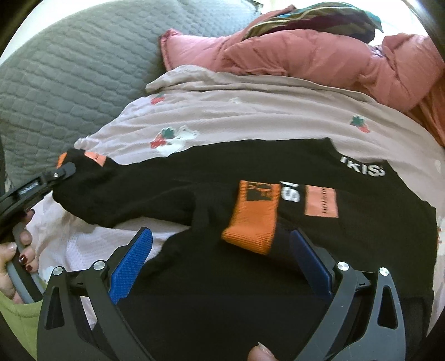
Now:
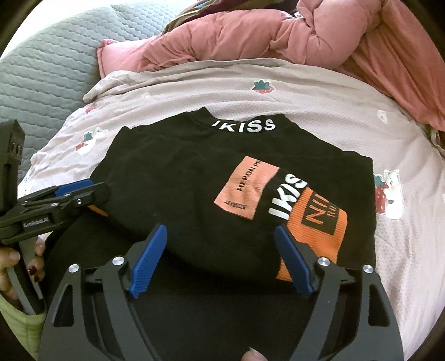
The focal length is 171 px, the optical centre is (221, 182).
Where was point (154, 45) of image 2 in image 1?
[242, 47]
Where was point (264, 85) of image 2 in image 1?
[360, 122]
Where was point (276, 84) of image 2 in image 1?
[368, 123]
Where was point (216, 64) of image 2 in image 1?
[310, 85]
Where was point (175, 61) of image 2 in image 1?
[267, 71]
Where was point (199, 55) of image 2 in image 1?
[292, 70]
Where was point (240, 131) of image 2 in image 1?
[363, 173]
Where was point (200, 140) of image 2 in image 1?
[337, 177]
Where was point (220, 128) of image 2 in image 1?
[348, 165]
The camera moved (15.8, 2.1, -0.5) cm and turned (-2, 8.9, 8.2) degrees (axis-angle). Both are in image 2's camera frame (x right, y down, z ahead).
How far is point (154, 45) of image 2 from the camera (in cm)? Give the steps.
In image 1: (242, 47)
Lens distortion: too large to triangulate
Depth ≈ 37.8 cm
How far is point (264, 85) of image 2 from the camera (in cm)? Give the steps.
In image 1: (360, 122)
Lens distortion: too large to triangulate
Depth ≈ 31.7 cm
